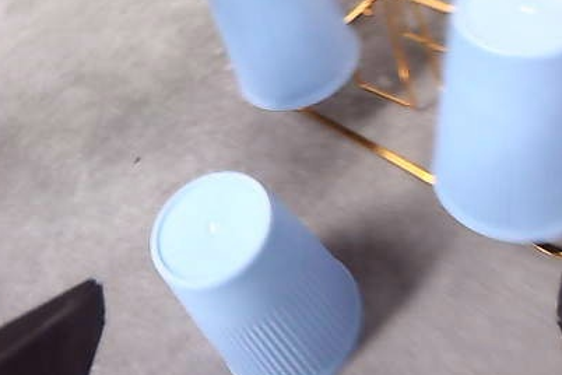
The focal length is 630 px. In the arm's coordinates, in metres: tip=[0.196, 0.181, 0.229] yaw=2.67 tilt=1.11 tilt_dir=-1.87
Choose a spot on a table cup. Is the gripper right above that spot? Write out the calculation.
Table cup: at (257, 281)
Going straight down, the gripper lands: below the image
Offset right in the image ≈ -0.067 m
Offset up in the image ≈ 0.068 m
Image right, in the arm's axes = (cos(yaw), sin(yaw)) = (cos(2.67), sin(2.67)) = (-0.891, 0.454)
Image up, in the arm's axes = (-sin(yaw), cos(yaw)) = (-0.454, -0.891)
Move = offset right * image right + offset up * image up = -0.067 * (-0.891, 0.454) + 0.068 * (-0.454, -0.891) = (0.029, -0.091) m
Target = tip + move = (0.196, 0.181) + (0.029, -0.091) = (0.225, 0.090) m
Length of the move = sqrt(0.029^2 + (-0.091)^2) = 0.096 m
Lined up (within 0.02 m)? 0.096 >= 0.02, so no
